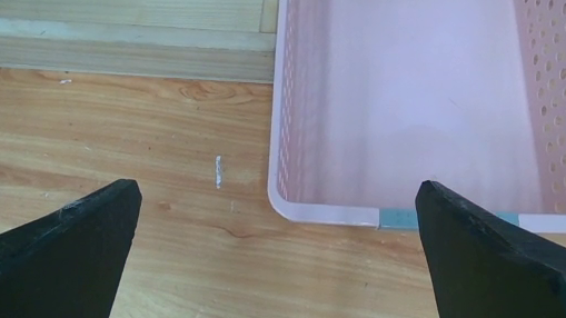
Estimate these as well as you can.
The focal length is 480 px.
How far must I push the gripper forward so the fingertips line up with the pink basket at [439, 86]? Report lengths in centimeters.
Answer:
20.2 centimeters
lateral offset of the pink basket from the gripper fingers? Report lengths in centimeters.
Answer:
12.4 centimeters right
